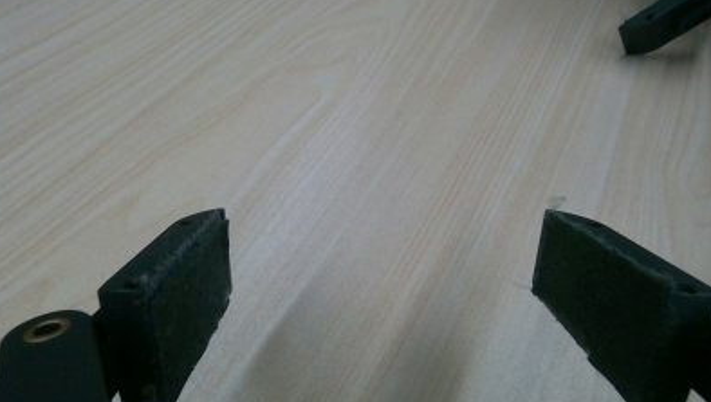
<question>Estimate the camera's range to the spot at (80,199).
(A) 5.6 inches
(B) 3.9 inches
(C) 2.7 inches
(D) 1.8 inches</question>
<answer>A</answer>
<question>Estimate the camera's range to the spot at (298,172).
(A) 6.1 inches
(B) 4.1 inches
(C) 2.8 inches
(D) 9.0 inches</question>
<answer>A</answer>
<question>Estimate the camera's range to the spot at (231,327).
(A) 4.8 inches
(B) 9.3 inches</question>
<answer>A</answer>
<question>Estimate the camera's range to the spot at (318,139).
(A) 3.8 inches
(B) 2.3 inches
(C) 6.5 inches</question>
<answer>C</answer>
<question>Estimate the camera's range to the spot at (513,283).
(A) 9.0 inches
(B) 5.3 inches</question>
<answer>B</answer>
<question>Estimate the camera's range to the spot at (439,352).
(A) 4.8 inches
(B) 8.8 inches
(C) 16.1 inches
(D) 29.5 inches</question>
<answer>A</answer>
